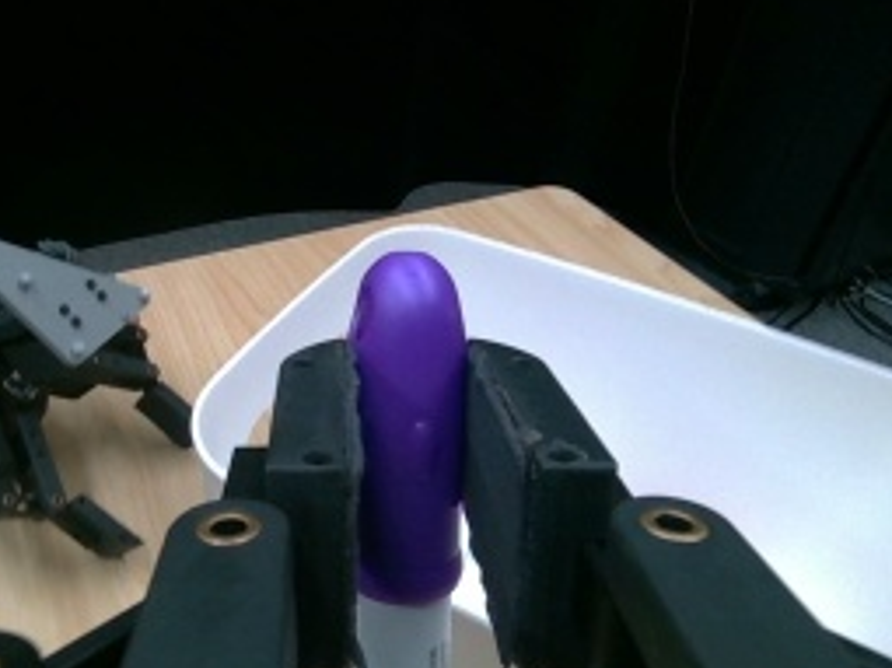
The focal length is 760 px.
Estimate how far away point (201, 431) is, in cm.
24.8
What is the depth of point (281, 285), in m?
0.567
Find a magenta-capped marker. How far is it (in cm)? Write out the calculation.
Position in the image: (404, 320)
Opposite edges: (407, 253), (407, 603)
Size in the image = 603 - 253 = 350 px
Actual size ≈ 4.9 cm
Depth = focal length * actual size / size in the image = 760 * 4.9 / 350 = 10.6 cm
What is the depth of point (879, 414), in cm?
29.5
